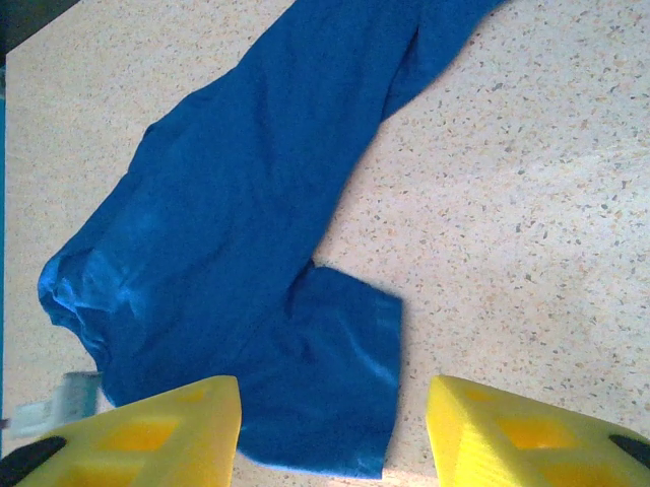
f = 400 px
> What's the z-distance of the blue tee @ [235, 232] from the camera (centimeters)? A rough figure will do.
About 37 centimeters
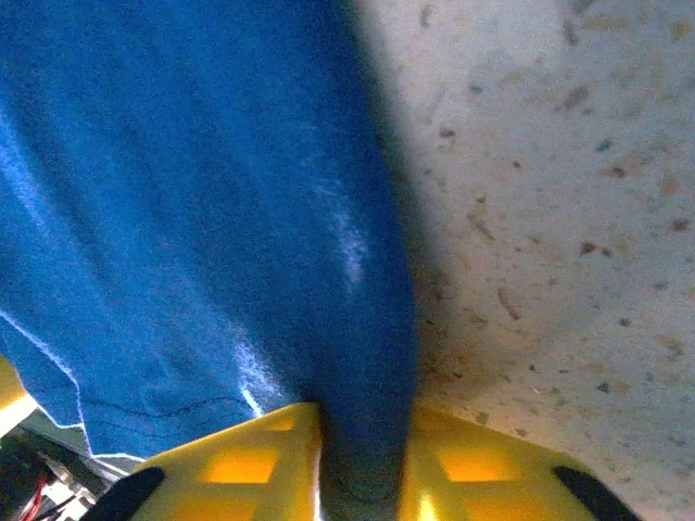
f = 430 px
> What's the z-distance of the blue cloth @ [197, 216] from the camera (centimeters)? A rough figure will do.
About 8 centimeters
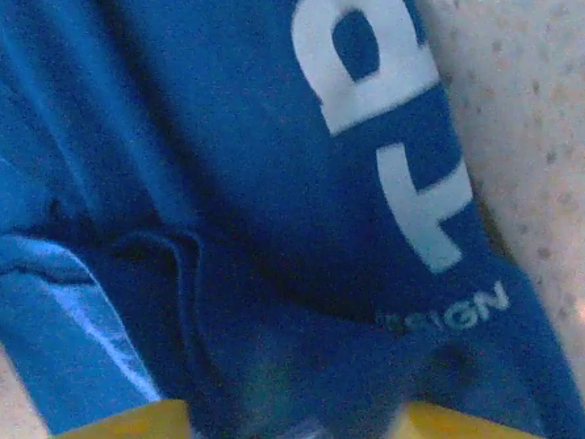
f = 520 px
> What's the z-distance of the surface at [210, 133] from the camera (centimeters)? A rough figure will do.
About 12 centimeters
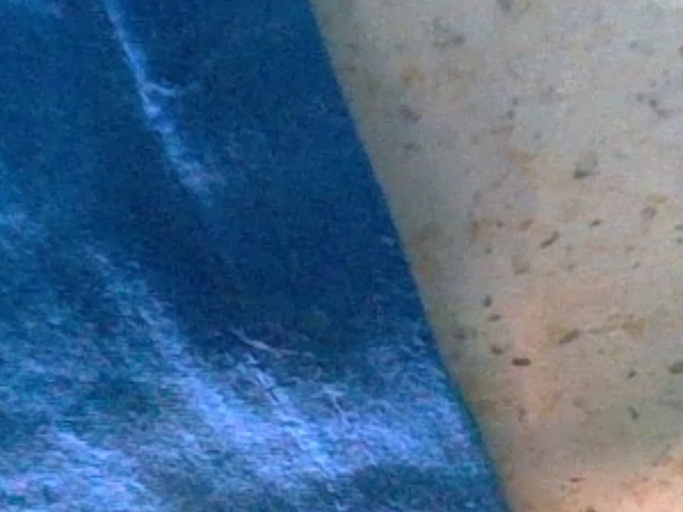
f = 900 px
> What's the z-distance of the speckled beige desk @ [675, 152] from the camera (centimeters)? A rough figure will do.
About 9 centimeters
